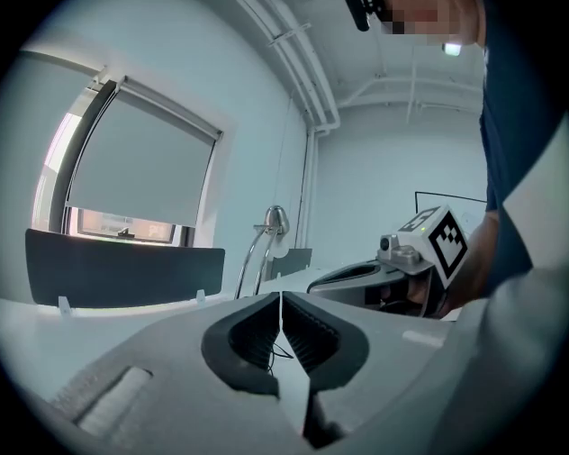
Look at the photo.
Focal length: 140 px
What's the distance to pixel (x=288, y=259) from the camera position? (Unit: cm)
The range from the camera to pixel (x=288, y=259) is 119.2 cm.
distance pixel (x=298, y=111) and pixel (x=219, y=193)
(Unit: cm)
Pixel (x=298, y=111) and pixel (x=219, y=193) sit about 170.9 cm from each other.
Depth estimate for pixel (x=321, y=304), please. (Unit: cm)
The camera sees pixel (x=321, y=304) at a depth of 8.0 cm.
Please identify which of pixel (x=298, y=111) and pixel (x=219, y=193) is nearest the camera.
Between pixel (x=219, y=193) and pixel (x=298, y=111), the nearer to the camera turns out to be pixel (x=219, y=193).
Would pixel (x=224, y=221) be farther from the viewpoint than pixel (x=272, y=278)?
No
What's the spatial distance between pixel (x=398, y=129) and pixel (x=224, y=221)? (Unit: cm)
Taking depth into account, pixel (x=398, y=129) and pixel (x=224, y=221) are 263.7 cm apart.
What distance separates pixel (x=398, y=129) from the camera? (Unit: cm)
Looking through the camera, pixel (x=398, y=129) is about 142.9 cm away.
